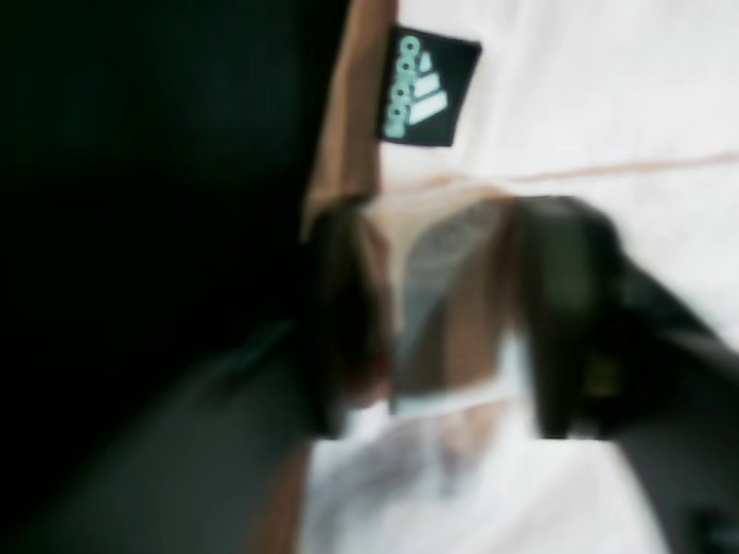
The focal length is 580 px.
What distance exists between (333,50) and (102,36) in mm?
37

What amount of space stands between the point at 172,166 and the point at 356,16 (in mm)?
42

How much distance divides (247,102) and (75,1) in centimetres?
2.9

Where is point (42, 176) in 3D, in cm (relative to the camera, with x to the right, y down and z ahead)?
(-5.2, -1.7, 10.2)

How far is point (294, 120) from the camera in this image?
0.349 ft

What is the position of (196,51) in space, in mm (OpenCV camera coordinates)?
(-28, -38, 101)

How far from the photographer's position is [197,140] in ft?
0.343

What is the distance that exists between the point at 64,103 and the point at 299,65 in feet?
0.125

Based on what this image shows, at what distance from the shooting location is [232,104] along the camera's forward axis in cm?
10.4

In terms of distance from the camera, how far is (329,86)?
0.350ft

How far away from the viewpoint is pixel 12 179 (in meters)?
0.102

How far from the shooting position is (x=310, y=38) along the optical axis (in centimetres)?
10.4

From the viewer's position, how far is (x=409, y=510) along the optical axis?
0.121 meters

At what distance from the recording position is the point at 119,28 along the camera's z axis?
9.9 cm

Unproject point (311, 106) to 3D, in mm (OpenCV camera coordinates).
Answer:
(-10, -31, 107)

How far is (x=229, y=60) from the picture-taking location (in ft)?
0.336

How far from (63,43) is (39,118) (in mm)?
12
